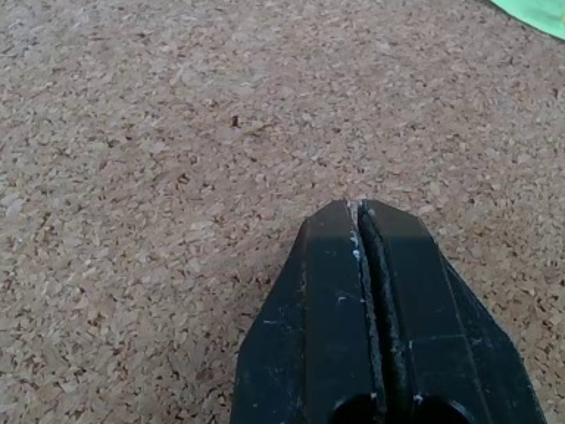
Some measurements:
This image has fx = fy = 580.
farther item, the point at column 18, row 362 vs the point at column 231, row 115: the point at column 231, row 115
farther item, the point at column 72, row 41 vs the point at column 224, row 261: the point at column 72, row 41
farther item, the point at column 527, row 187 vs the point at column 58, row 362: the point at column 527, row 187
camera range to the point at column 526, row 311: 102 millimeters
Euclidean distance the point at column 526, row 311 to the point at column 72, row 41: 117 millimeters
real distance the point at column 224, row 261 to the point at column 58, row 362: 32 millimeters
